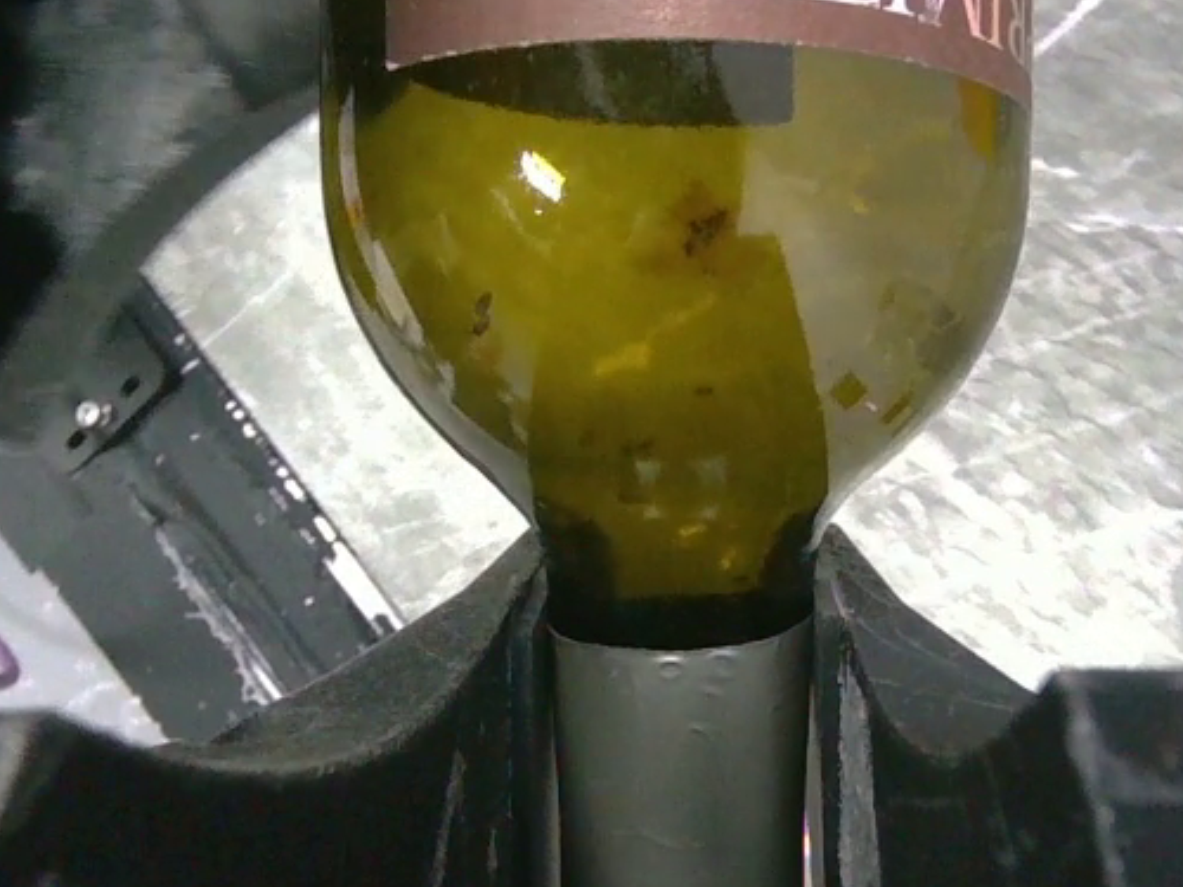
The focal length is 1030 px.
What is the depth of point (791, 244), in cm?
8.5
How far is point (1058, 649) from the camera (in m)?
0.378
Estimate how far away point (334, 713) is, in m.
0.076
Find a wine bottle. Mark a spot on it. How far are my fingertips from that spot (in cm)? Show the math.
Where the fingertips would meet: pixel (700, 540), depth: about 14.9 cm
Wine bottle: pixel (675, 48), depth: about 7.8 cm
Forward = object depth - fingertip depth = 7.8 - 14.9 = -7.1 cm
Right of the fingertips: about 0.1 cm
Down from the fingertips: about -4.6 cm
Distance = sqrt(forward^2 + right^2 + down^2) = sqrt((-7.1)^2 + 0.1^2 + (-4.6)^2) = 8.5 cm
